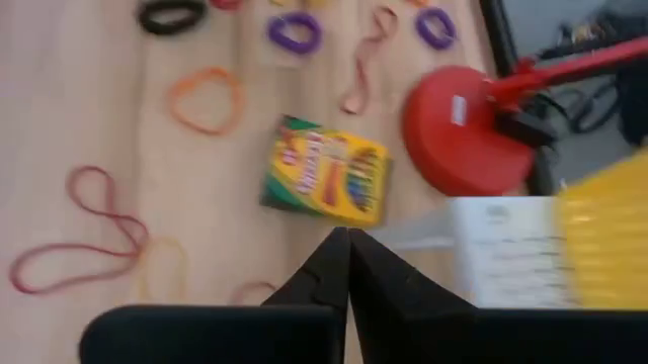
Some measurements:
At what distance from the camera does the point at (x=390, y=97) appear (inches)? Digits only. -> 13.4
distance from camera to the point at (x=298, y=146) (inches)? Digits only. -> 10.4
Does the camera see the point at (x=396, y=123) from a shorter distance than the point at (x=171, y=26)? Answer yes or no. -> No
